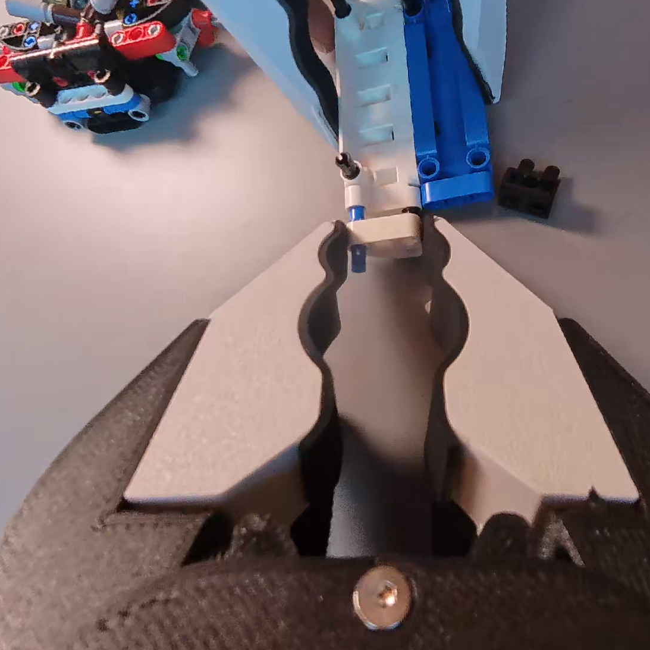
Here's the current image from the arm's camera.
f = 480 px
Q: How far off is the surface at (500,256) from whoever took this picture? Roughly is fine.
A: About 14 cm from the camera.
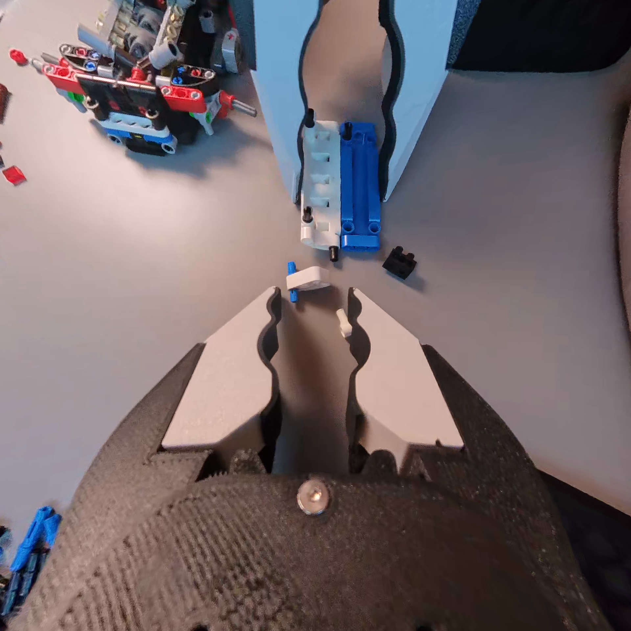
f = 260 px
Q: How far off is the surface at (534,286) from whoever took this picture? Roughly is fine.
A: About 17 cm from the camera.
